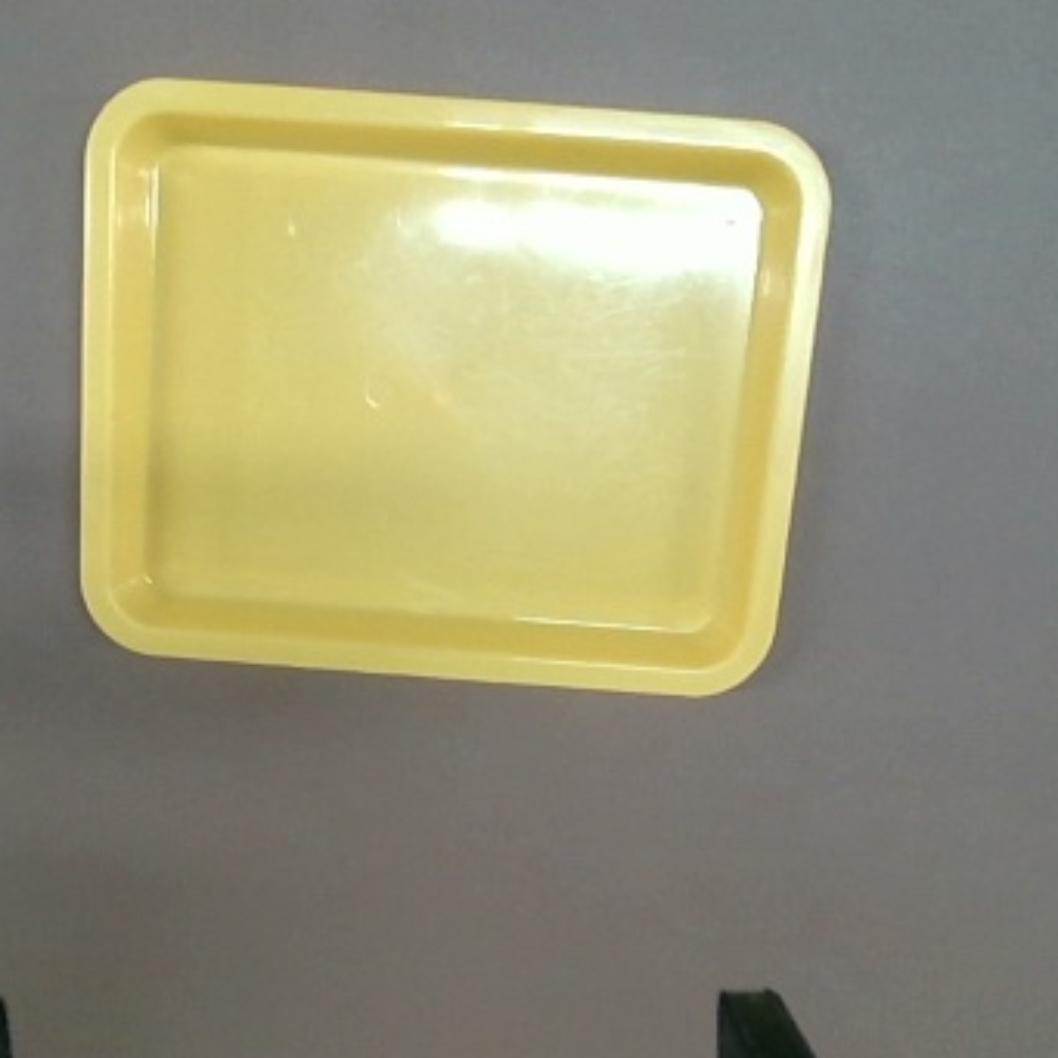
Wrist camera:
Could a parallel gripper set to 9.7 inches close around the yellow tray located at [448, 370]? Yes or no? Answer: No
